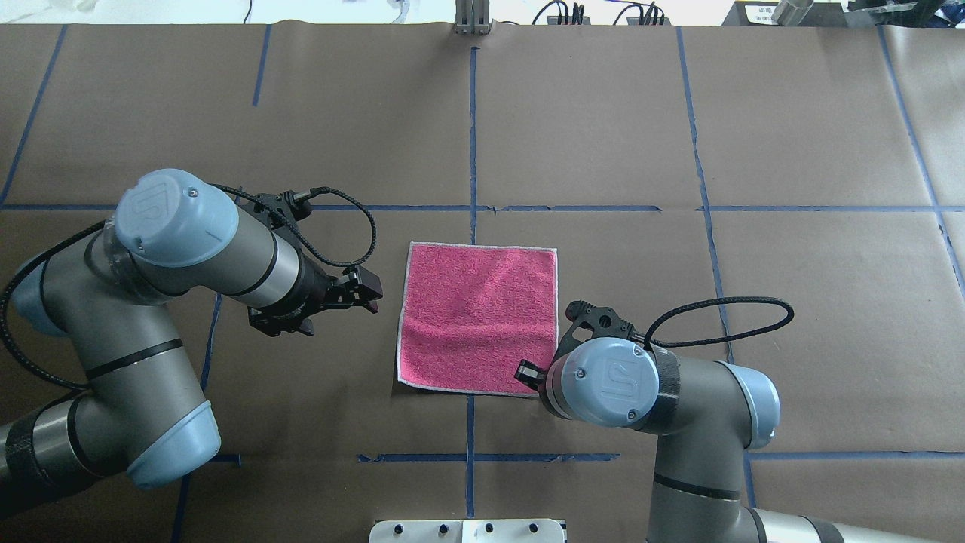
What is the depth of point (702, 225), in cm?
89.1
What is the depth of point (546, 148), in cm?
93.8
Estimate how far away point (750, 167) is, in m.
0.931
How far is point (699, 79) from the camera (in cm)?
99.2
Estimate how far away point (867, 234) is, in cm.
88.8
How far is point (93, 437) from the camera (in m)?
0.423
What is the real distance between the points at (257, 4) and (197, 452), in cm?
109.8
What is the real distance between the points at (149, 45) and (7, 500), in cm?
89.9
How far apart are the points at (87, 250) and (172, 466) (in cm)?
18.8
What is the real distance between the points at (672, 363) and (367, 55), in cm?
83.4
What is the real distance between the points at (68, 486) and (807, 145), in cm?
112.5
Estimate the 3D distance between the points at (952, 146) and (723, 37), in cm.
44.6
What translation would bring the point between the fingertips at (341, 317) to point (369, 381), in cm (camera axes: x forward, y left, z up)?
9.6, -1.6, -10.5
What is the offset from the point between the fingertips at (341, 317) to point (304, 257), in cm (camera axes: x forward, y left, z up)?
-14.2, 0.0, 7.6
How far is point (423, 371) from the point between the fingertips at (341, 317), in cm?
16.4
